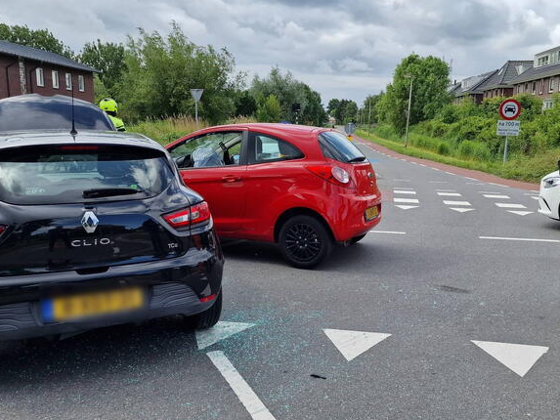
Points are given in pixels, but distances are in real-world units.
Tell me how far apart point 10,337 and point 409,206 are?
941cm

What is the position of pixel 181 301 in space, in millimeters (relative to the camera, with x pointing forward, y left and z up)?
(3476, 664, -615)

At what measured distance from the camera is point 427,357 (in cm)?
360

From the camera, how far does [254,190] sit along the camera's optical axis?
237 inches

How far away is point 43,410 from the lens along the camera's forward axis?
294 cm

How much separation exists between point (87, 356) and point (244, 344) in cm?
111

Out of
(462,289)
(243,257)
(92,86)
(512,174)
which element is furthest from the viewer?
(92,86)

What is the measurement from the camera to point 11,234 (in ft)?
10.1

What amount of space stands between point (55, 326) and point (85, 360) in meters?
0.59

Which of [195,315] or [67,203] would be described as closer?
[67,203]

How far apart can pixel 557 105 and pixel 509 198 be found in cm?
2471

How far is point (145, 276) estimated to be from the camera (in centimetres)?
332

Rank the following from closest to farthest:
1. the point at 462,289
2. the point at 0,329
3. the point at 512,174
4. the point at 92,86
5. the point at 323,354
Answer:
1. the point at 0,329
2. the point at 323,354
3. the point at 462,289
4. the point at 512,174
5. the point at 92,86

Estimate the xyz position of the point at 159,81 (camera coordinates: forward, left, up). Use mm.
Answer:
(33485, 7778, 8330)

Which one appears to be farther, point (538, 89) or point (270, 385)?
point (538, 89)

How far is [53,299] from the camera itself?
309cm

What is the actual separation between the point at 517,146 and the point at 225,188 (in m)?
23.2

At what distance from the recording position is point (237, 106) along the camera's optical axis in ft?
162

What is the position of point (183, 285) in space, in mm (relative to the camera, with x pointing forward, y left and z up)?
(3478, 651, -510)

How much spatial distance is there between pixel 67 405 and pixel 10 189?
1.34 metres

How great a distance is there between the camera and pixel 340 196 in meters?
5.65

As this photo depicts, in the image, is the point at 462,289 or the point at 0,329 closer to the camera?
the point at 0,329

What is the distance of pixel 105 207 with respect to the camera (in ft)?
10.8
